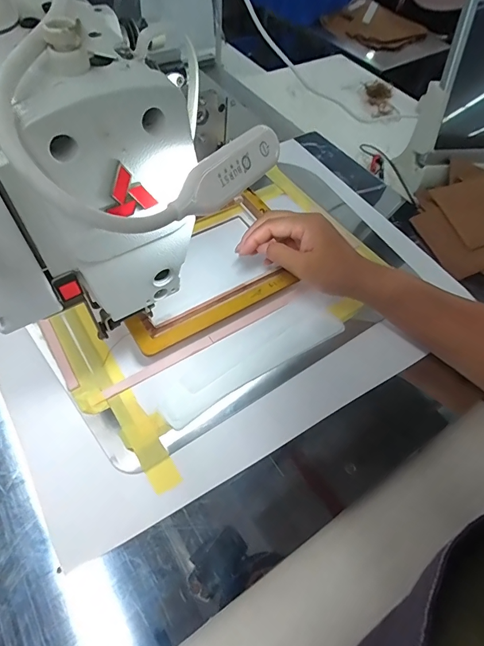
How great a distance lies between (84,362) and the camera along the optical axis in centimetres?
38.1

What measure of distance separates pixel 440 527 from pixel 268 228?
30.8 cm

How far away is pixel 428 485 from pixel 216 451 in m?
0.199

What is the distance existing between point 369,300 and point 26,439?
347 mm

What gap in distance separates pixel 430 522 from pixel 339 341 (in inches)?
7.07

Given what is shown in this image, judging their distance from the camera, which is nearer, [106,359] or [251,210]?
[106,359]

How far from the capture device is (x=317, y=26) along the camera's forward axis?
1.799 meters

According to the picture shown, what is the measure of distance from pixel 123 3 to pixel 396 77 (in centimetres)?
144.8

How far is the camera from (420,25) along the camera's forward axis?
199.2cm

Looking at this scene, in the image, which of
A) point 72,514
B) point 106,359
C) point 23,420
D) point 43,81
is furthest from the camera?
point 106,359

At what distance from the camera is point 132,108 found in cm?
19.5

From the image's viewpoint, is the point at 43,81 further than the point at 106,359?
No

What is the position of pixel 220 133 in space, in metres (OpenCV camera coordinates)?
(-0.030, -0.255, 0.514)

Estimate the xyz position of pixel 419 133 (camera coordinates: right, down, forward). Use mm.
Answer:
(260, -277, 568)

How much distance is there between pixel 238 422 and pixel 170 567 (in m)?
0.125

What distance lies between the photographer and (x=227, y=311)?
0.411 m

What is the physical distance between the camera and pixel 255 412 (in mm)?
365

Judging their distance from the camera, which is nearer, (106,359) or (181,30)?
(106,359)

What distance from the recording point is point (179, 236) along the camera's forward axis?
0.282 metres

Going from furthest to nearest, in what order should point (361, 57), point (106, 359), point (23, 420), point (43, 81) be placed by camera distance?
point (361, 57)
point (106, 359)
point (23, 420)
point (43, 81)

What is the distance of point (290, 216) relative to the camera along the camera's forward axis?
0.392 meters

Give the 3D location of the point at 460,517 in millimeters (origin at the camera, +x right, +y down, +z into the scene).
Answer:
(189, 169, 346)

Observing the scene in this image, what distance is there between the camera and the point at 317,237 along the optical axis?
37.9 centimetres
